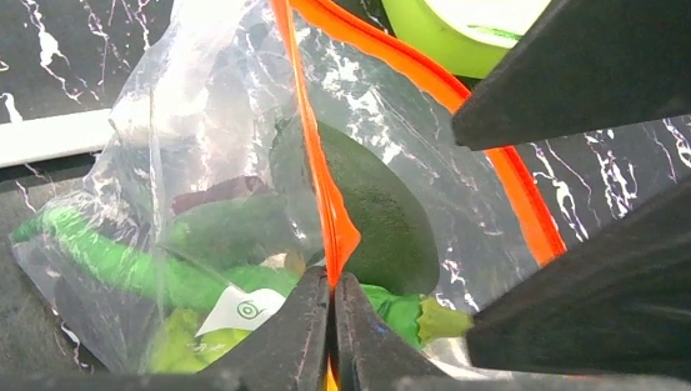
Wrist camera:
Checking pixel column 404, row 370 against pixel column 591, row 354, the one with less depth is pixel column 404, row 370.
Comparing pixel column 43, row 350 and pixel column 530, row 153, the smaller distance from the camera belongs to pixel column 43, row 350.
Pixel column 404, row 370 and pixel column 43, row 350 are 30 cm apart.
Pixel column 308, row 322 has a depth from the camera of 10 cm.
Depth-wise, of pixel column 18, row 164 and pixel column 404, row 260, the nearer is pixel column 404, row 260.
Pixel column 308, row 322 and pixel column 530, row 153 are 47 cm apart.
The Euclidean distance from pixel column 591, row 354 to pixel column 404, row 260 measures 11 cm.
